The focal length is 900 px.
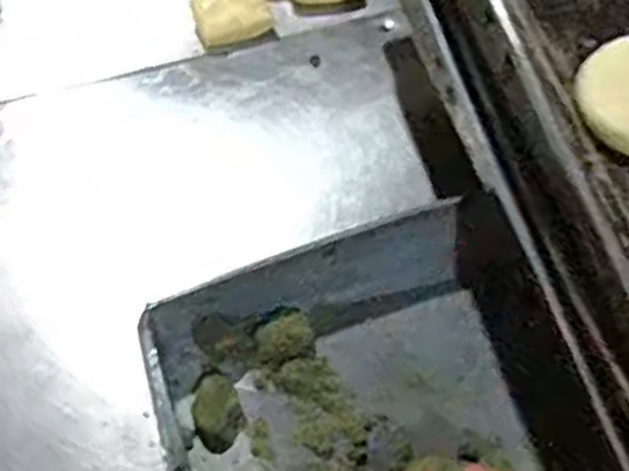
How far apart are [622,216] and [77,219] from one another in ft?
1.202

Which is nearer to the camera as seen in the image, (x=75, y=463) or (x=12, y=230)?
(x=75, y=463)

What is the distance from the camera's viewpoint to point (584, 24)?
0.540m

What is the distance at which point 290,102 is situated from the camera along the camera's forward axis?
0.682m

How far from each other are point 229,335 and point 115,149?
18.2 cm

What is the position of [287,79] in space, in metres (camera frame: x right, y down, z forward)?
(-0.021, -0.118, 0.687)

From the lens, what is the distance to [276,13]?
709 millimetres

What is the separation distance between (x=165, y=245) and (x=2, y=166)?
132 mm

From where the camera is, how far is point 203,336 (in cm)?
56.8

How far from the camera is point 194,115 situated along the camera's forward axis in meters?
0.675

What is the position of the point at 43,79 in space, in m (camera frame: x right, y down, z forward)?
(-0.205, -0.118, 0.670)

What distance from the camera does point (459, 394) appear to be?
585 millimetres

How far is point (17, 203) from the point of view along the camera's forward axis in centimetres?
63.2

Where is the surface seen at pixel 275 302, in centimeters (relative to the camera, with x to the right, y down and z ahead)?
(-2.6, 4.3, 57.5)

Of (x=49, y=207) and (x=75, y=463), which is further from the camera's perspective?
(x=49, y=207)

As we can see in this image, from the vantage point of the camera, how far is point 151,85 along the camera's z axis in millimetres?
682

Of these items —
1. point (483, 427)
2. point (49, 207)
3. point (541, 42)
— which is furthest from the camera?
point (49, 207)

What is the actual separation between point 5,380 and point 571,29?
417mm

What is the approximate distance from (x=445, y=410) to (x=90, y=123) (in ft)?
1.084

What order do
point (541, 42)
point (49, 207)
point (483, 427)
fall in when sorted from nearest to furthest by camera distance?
point (541, 42) → point (483, 427) → point (49, 207)

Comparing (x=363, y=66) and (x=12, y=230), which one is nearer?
(x=12, y=230)

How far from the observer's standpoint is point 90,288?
2.032 ft

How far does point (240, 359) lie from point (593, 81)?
26.5cm
